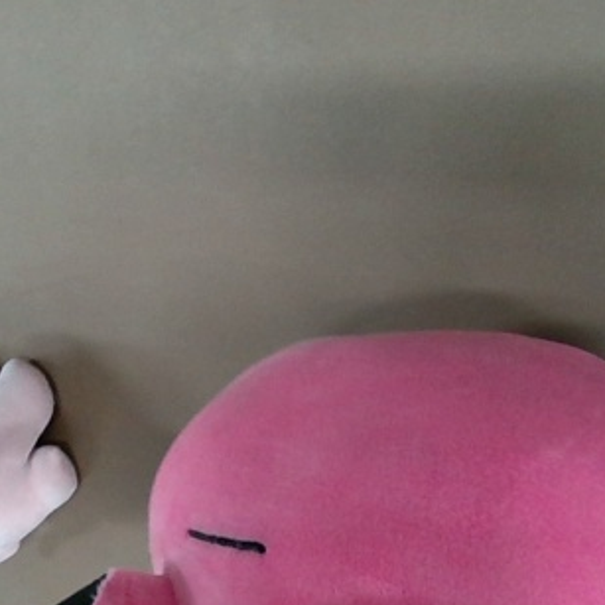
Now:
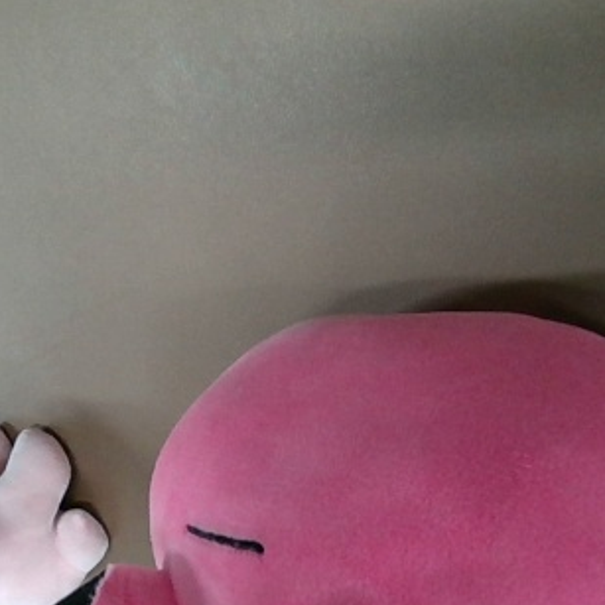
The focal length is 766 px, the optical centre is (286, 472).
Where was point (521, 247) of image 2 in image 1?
[549, 253]
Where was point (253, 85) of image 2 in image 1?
[331, 68]
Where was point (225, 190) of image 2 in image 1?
[281, 158]
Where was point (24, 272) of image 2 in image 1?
[46, 204]
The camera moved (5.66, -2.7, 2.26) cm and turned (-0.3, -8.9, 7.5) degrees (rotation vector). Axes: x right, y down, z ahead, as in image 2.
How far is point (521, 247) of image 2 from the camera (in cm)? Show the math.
Match in image 1: (549, 253)
Lens distortion: small
Corrected for the turn = (549, 253) rotated by (0.3, 8.9, -7.5) degrees = (657, 191)
Parallax in x = 657 - 521 = 136 px
Pixels from centre = 657 - 286 = 371 px
Depth = (focal length · move right - pixels from centre · move ahead) / parallax = (766 · 5.66 - 371 · 2.26) / 136 = (4335.56 - 838.46) / 136 = 3497.1 / 136 = 25.7 cm
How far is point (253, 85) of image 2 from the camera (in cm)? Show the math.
Match in image 1: (331, 68)
Lens distortion: small
Corrected for the turn = (331, 68) rotated by (0.3, 8.9, -7.5) degrees = (397, 46)
Parallax in x = 397 - 253 = 144 px
Pixels from centre = 397 - 286 = 111 px
Depth = (focal length · move right - pixels from centre · move ahead) / parallax = (766 · 5.66 - 111 · 2.26) / 144 = (4335.56 - 250.86) / 144 = 4084.7 / 144 = 28.4 cm
